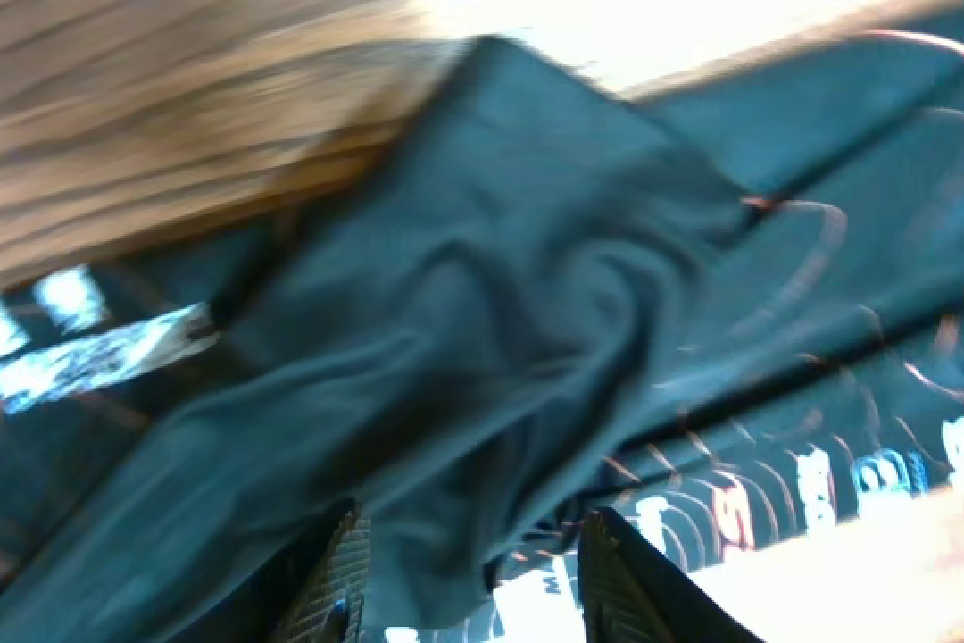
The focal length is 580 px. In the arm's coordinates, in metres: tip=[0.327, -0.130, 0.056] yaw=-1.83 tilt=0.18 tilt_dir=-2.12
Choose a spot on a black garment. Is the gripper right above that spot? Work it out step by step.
Black garment: pixel (616, 259)
Going straight down, the gripper lands at: (434, 335)
Error right in the picture ≈ 0.046 m
Error up in the picture ≈ 0.019 m
Picture right, in the arm's axes = (cos(yaw), sin(yaw)) = (cos(-1.83), sin(-1.83)) = (-0.256, -0.967)
Picture up, in the arm's axes = (-sin(yaw), cos(yaw)) = (0.967, -0.256)
Move = error right · picture right + error up · picture up = 0.046 · (-0.256, -0.967) + 0.019 · (0.967, -0.256) = (0.007, -0.049) m
Target = tip + move = (0.327, -0.130) + (0.007, -0.049) = (0.334, -0.179) m
Distance to move = √(0.007² + (-0.049)²) = 0.049 m
Lined up (within 0.02 m)? 0.049 ≥ 0.02, so no
